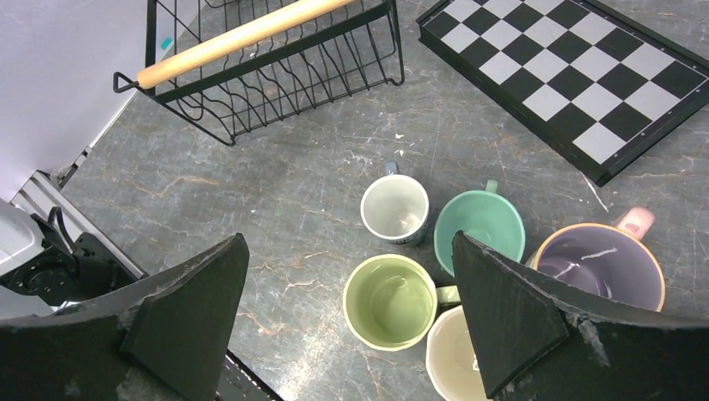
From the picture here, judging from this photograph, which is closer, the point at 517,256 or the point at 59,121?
the point at 517,256

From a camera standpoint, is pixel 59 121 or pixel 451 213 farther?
pixel 59 121

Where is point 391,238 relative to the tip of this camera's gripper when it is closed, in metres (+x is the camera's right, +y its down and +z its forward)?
(0.039, 0.019, 0.201)

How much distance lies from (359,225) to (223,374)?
9.78 inches

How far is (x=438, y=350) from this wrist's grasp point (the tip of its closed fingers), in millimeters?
186

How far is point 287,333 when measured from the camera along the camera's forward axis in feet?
1.44

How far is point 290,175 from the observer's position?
51.4 cm

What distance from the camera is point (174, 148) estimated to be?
1.950 feet

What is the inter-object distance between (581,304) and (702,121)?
18.51 inches

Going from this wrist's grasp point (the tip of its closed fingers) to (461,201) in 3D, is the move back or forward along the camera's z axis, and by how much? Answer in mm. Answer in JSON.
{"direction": "forward", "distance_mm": 228}

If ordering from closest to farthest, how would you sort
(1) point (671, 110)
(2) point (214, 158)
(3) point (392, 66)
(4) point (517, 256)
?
(4) point (517, 256) < (1) point (671, 110) < (3) point (392, 66) < (2) point (214, 158)

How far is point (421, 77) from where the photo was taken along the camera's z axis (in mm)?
508

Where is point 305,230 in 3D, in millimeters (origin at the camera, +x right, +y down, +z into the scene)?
(-62, 39, 478)

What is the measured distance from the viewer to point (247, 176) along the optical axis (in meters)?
0.53

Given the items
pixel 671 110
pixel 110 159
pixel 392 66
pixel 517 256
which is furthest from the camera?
pixel 110 159

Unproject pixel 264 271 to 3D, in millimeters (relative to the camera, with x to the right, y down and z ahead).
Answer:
(-116, 91, 475)

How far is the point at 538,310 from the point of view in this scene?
0.08 meters

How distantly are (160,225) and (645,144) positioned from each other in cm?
62.8

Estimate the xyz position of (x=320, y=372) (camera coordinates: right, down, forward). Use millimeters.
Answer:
(-37, 196, 413)

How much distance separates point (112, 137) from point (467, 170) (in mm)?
614

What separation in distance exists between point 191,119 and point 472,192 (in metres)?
0.38

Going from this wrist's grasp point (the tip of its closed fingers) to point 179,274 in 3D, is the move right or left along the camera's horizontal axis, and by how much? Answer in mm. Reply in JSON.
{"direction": "left", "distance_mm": 46}

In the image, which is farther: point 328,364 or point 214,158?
point 214,158

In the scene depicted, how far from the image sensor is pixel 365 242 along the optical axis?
1.475 ft

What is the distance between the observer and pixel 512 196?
41.9cm

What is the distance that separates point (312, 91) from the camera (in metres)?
0.55

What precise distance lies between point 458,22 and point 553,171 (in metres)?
0.23
